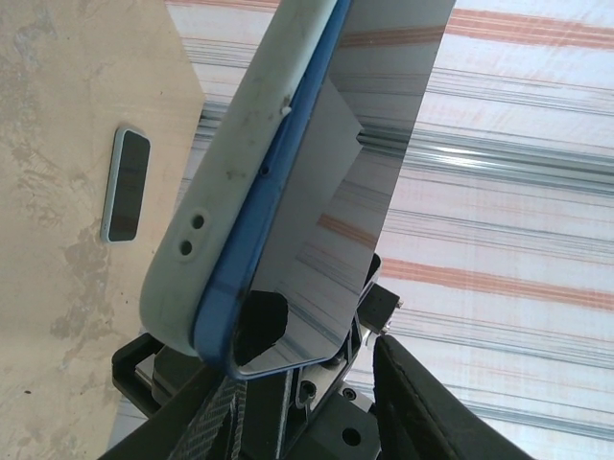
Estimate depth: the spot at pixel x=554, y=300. approx. 697 millimetres
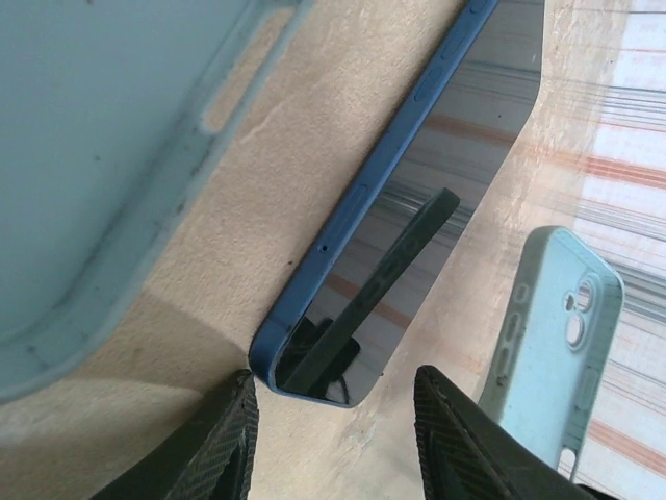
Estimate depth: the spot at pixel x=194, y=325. approx. 77 millimetres
